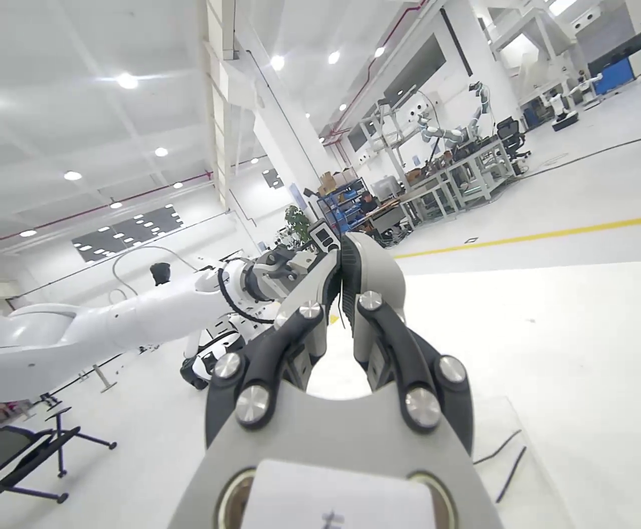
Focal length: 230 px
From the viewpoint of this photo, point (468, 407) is 0.06 m away.
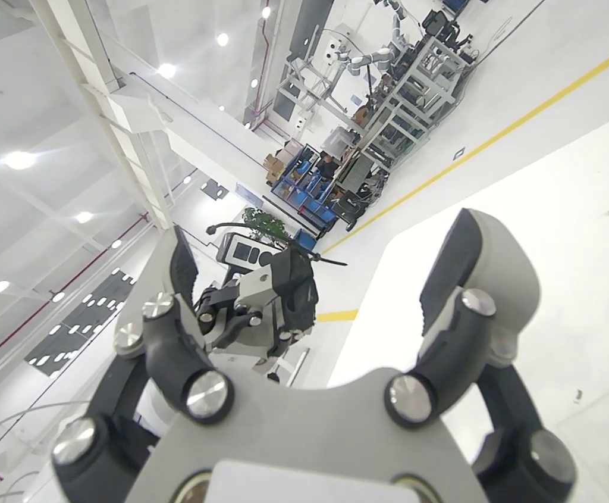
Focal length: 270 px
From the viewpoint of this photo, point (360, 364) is 0.58 m away.
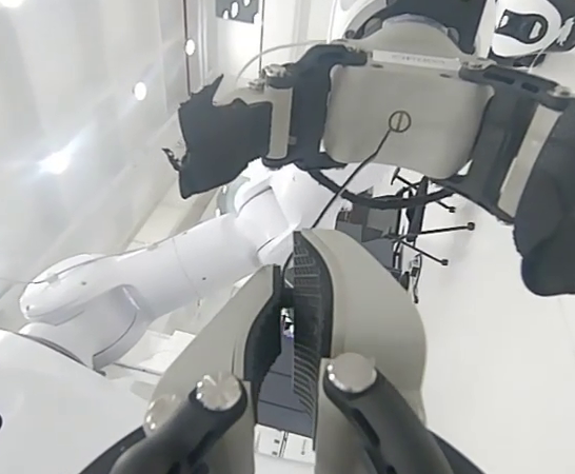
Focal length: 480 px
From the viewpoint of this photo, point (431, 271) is 4.16 m away.
